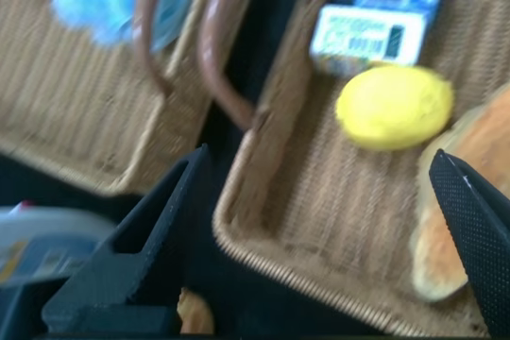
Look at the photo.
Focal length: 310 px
**Question:** Because of the bread roll near (504, 137), which side of the frame is the risky lane, left or right?
**Answer:** Right.

**Question:** Would the claim 'the yellow lemon near (396, 99) sits to the left of the bread roll near (504, 137) from the camera's view' be a mistake?
**Answer:** No.

